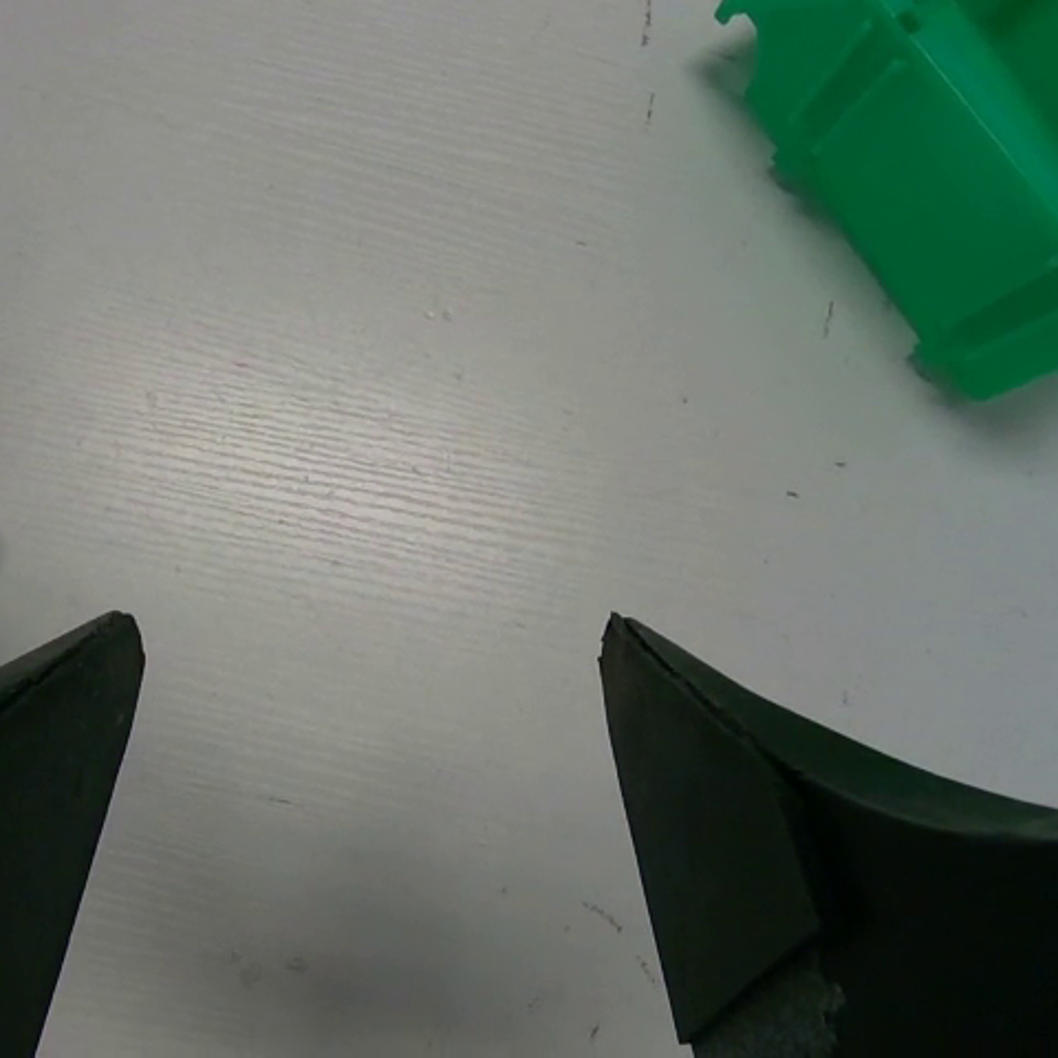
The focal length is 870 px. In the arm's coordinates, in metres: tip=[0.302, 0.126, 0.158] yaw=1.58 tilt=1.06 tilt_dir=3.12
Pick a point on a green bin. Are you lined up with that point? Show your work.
Green bin: pixel (957, 177)
Spot straight below the gripper: (365, 663)
Offset right in the image ≈ 0.181 m
Offset up in the image ≈ 0.148 m
Image right, in the arm's axes = (cos(yaw), sin(yaw)) = (cos(1.58), sin(1.58)) = (-0.009, 1.000)
Image up, in the arm's axes = (-sin(yaw), cos(yaw)) = (-1.000, -0.009)
Move = offset right * image right + offset up * image up = 0.181 * (-0.009, 1.000) + 0.148 * (-1.000, -0.009) = (-0.150, 0.180) m
Target = tip + move = (0.302, 0.126) + (-0.150, 0.180) = (0.152, 0.306) m
Length of the move = sqrt((-0.150)^2 + 0.180^2) = 0.234 m
Lined up (within 0.02 m)? 0.234 >= 0.02, so no
